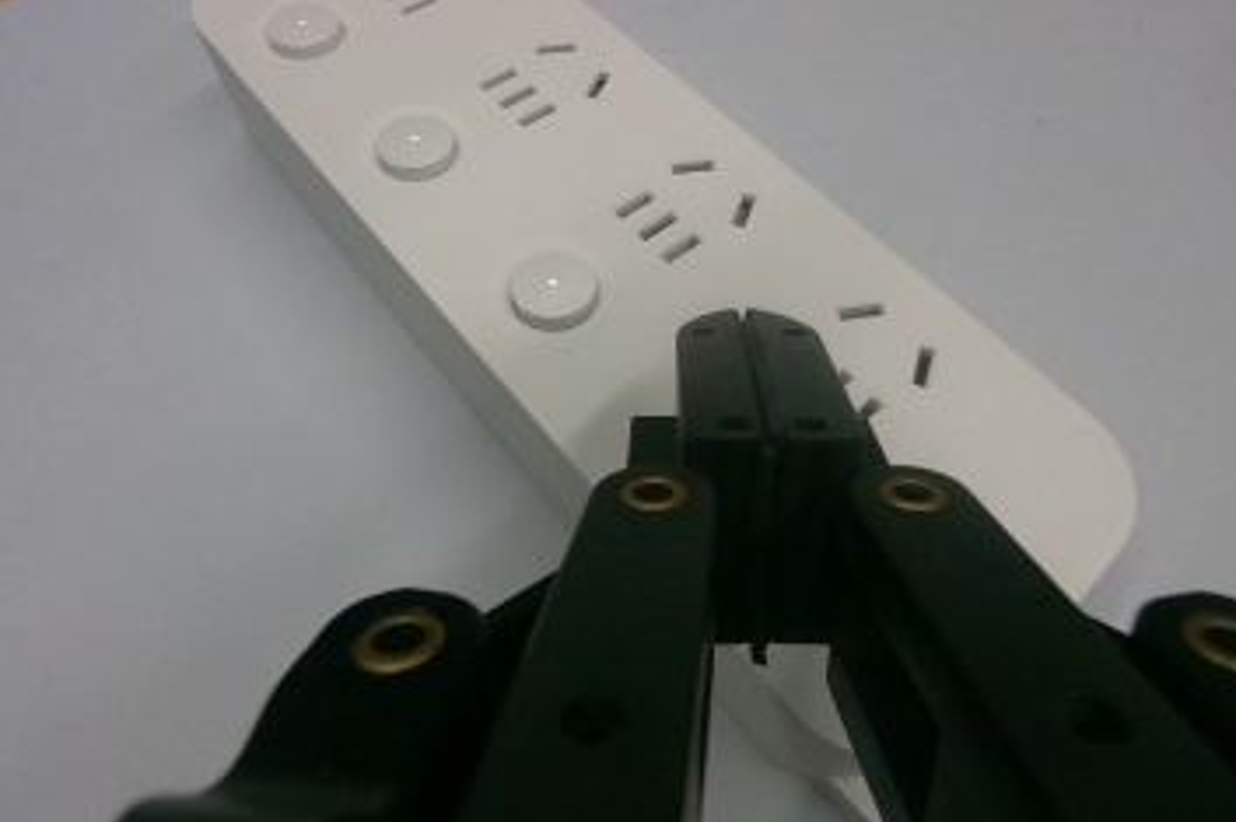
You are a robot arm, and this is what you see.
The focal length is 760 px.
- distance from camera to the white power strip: 13.5cm.
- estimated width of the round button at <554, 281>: 1.4cm.
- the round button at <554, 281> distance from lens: 12.6cm.
